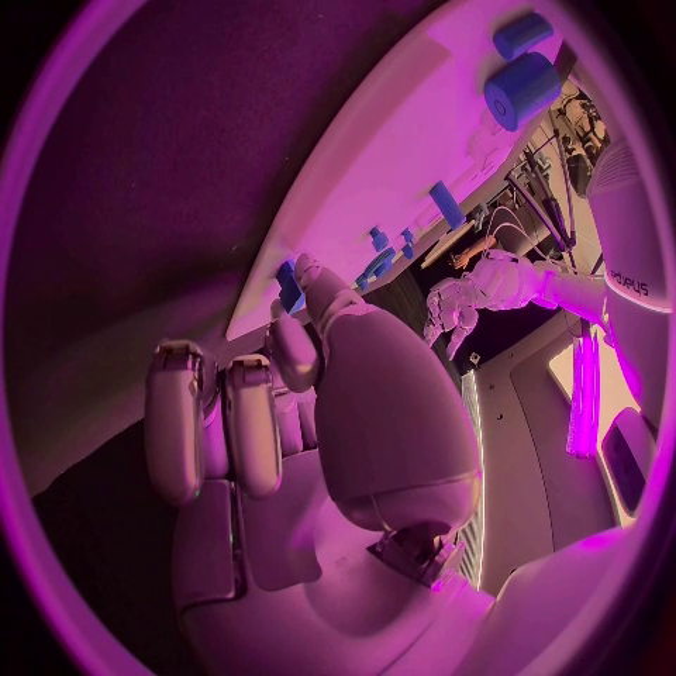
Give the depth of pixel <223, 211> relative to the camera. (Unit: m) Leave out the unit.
0.066
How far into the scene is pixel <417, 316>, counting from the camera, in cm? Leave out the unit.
222.4
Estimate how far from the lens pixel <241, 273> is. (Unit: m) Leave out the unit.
0.112
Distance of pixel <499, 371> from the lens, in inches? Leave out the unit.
82.4
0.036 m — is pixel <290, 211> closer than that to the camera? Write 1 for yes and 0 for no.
0
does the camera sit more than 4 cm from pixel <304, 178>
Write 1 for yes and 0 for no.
1
